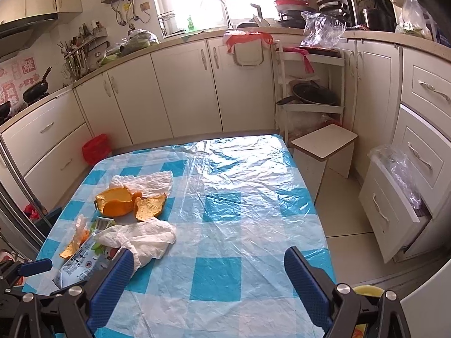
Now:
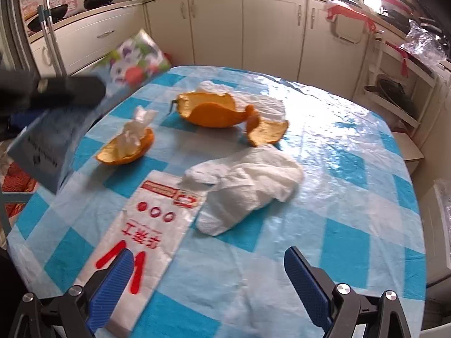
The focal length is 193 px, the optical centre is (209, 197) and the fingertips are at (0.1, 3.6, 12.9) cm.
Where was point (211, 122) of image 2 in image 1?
[116, 213]
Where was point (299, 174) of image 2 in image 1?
[172, 236]
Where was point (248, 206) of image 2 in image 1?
[135, 267]
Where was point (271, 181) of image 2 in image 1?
[148, 247]
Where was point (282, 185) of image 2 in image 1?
[157, 248]
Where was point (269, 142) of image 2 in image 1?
[155, 214]
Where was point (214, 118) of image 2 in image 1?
[116, 211]
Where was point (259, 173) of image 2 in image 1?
[140, 243]
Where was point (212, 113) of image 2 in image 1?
[114, 207]
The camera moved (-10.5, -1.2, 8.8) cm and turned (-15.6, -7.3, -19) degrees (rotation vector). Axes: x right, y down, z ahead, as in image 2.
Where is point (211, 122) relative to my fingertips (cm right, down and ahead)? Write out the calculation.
Match in image 1: (116, 213)
Lens distortion: too large to triangulate
Estimated depth ≈ 20.9 cm
Right of the camera ≈ 0.2 cm
Down from the camera ≈ -8.7 cm
From the fingertips = (right, down, depth) - fingertips = (0.2, -8.7, 20.9) - (0.1, 3.6, 12.9) = (0.1, -12.3, 8.0) cm
If I closed now, would that point be between the fingertips? no
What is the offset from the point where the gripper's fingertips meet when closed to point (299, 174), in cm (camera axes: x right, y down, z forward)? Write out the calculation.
Match in image 1: (172, 236)
Lens distortion: too large to triangulate
Estimated depth ≈ 17.0 cm
Right of the camera ≈ 8.7 cm
Down from the camera ≈ -2.2 cm
From the fingertips = (right, down, depth) - fingertips = (8.7, -2.2, 17.0) - (0.1, 3.6, 12.9) = (8.6, -5.8, 4.1) cm
If I closed now, would that point be between the fingertips? no
